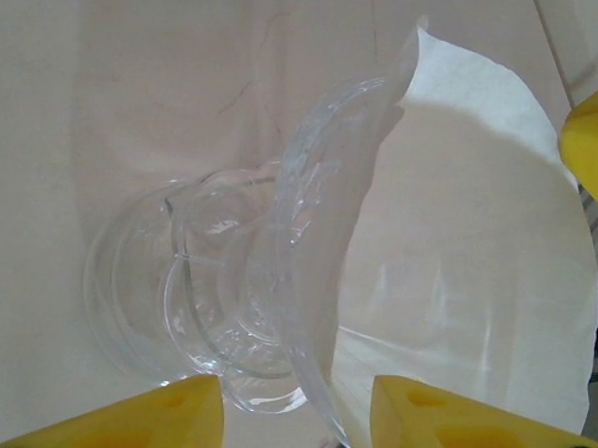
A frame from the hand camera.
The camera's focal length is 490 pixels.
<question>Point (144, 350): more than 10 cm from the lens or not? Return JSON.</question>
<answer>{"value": true}</answer>
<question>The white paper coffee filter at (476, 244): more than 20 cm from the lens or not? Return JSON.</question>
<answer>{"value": false}</answer>
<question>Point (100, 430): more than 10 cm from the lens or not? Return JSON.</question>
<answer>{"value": false}</answer>
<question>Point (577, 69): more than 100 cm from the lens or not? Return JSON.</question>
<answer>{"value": false}</answer>
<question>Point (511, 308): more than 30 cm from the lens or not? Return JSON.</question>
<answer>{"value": false}</answer>
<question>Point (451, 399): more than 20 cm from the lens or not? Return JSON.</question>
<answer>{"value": false}</answer>
